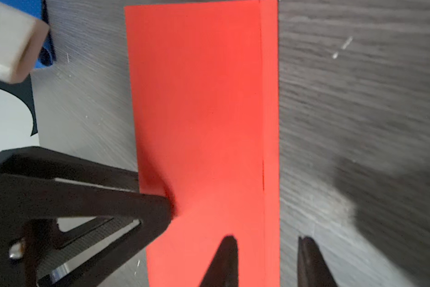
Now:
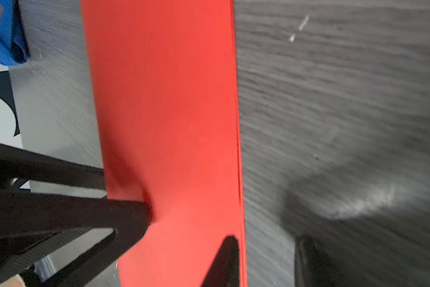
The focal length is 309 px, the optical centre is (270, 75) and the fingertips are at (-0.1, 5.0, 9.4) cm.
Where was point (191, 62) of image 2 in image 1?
[234, 73]
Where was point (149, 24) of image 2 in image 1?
[193, 36]
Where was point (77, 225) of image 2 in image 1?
[107, 212]
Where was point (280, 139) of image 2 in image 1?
[320, 145]
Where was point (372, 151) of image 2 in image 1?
[409, 157]
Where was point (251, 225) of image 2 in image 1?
[286, 223]
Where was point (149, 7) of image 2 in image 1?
[194, 21]
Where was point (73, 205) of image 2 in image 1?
[104, 195]
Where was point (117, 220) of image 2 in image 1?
[143, 212]
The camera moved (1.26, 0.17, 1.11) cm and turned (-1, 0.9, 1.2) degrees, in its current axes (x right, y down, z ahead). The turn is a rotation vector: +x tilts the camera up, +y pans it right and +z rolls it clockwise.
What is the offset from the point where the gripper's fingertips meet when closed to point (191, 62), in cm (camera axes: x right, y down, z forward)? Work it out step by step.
In image 1: (234, 73)
Lens distortion: small
Without the rotation = (234, 73) rotated by (1, -0.9, -1.2) degrees = (229, 68)
Disparity in x = 229 - 191 = 38 px
Pixels from centre = 229 - 270 = -41 px
Depth = (focal length × move right - pixels from centre × move ahead) / disparity = (309 × 1.26 - (-41) × 1.11) / 38 = (389.34 - (-45.51)) / 38 = 434.85 / 38 = 11.4 cm
Right of the camera = (x - centre x) × depth / focal length = (191 - 270) × 11.4 / 309 = -2.9 cm
Down from the camera = (y - centre y) × depth / focal length = (62 - 75) × 11.4 / 309 = -0.5 cm
Offset = (right, down, depth) - fingertips = (-2.9, -0.5, 11.4) - (-0.1, 5.0, 9.4) = (-2.8, -5.5, 2.0) cm
Would closing now pinch that exact spot? no
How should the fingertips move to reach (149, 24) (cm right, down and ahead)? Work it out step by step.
In image 1: (193, 36)
Lens distortion: small
Without the rotation = (193, 36) rotated by (1, -0.9, -1.2) degrees = (187, 32)
Disparity in x = 187 - 149 = 38 px
Pixels from centre = 187 - 270 = -83 px
Depth = (focal length × move right - pixels from centre × move ahead) / disparity = (309 × 1.26 - (-83) × 1.11) / 38 = (389.34 - (-92.13)) / 38 = 481.47 / 38 = 12.7 cm
Right of the camera = (x - centre x) × depth / focal length = (149 - 270) × 12.7 / 309 = -5.0 cm
Down from the camera = (y - centre y) × depth / focal length = (24 - 75) × 12.7 / 309 = -2.1 cm
Offset = (right, down, depth) - fingertips = (-5.0, -2.1, 12.7) - (-0.1, 5.0, 9.4) = (-4.9, -7.1, 3.3) cm
Would closing now pinch that exact spot? no
